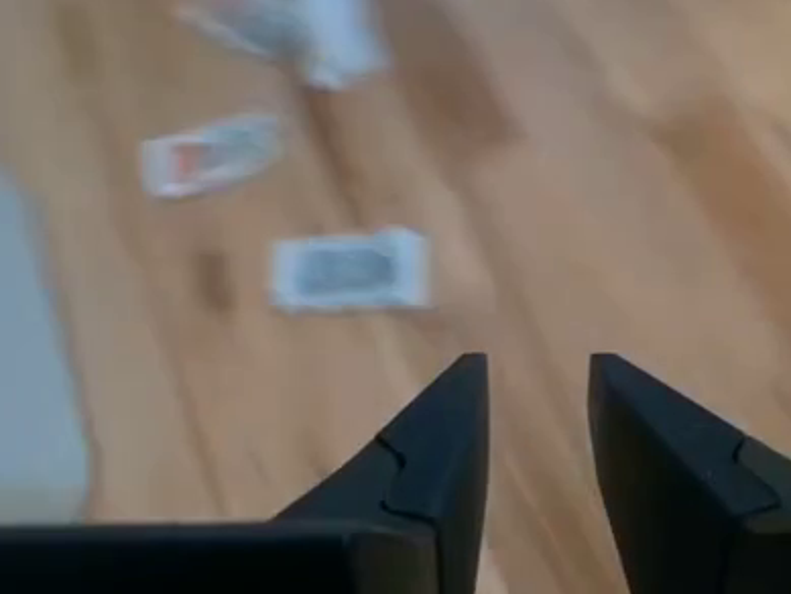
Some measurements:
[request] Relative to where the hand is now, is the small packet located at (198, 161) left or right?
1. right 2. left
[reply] 2.
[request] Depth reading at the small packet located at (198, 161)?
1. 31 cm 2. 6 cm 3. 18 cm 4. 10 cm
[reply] 1.
